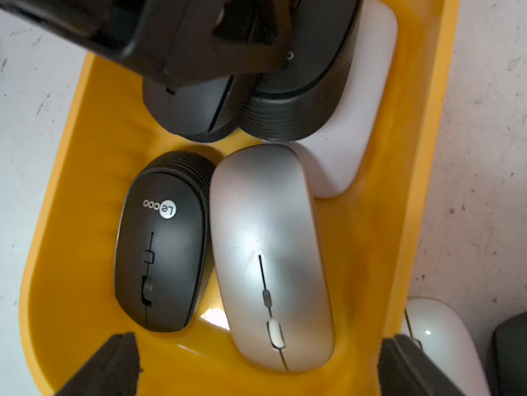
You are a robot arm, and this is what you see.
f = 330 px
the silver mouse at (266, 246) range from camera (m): 0.162
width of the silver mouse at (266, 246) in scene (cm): 5.5
